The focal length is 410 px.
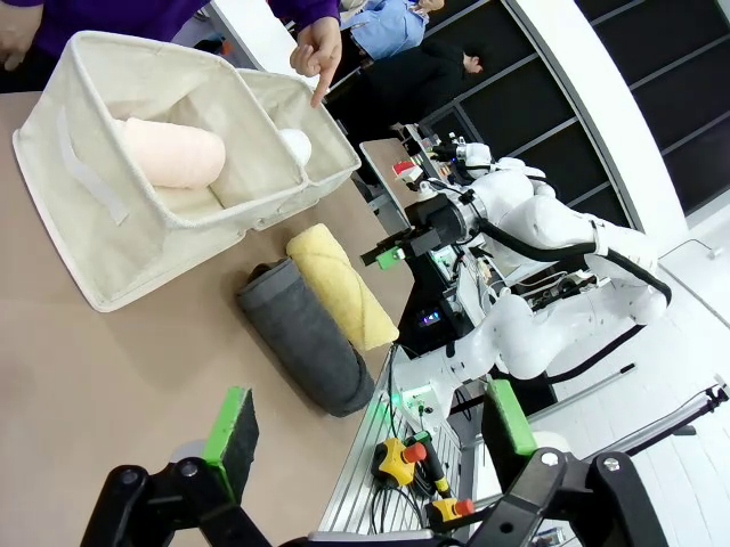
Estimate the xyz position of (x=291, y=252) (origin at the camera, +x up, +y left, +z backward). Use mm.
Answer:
(42, 110, -620)

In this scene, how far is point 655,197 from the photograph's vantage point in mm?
3723

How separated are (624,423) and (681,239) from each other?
2641 mm

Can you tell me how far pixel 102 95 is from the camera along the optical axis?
0.34m

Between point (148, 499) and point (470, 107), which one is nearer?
point (148, 499)

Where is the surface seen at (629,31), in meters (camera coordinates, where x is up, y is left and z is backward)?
(2.711, -2.883, -3.244)

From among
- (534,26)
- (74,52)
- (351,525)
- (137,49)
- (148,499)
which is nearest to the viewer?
(148,499)

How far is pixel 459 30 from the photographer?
395.5cm

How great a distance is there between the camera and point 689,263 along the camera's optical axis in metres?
3.34

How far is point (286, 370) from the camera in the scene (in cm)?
51.1

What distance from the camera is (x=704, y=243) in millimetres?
3365

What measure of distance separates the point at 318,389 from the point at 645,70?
191.64 inches

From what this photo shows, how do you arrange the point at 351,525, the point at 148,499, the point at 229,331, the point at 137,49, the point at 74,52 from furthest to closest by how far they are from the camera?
the point at 351,525, the point at 229,331, the point at 137,49, the point at 74,52, the point at 148,499

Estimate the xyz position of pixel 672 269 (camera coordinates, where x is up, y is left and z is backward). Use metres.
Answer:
(0.113, -3.204, -3.466)

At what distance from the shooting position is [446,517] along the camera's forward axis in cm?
84.0

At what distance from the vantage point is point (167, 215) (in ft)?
0.87

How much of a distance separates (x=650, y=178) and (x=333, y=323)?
15.207 ft

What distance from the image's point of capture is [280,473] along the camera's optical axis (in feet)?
1.34

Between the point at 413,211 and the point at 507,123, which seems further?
the point at 507,123

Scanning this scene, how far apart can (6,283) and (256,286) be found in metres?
0.27

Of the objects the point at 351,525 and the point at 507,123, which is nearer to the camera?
the point at 351,525

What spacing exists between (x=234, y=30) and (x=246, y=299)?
36.24 inches

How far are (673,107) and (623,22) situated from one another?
3.584 ft
